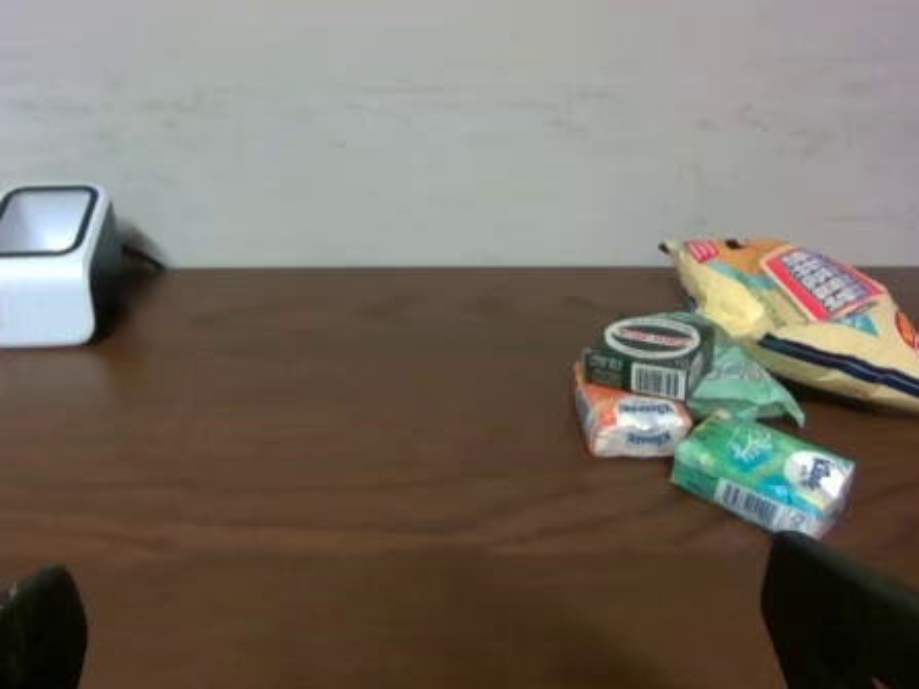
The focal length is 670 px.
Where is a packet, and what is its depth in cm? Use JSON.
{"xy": [774, 480], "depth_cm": 32.6}
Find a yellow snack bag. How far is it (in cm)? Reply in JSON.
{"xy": [778, 284], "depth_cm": 48.1}
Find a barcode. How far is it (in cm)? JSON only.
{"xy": [660, 381], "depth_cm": 38.5}
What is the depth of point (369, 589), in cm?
30.3
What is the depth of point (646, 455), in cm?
38.1
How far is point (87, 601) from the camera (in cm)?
29.6
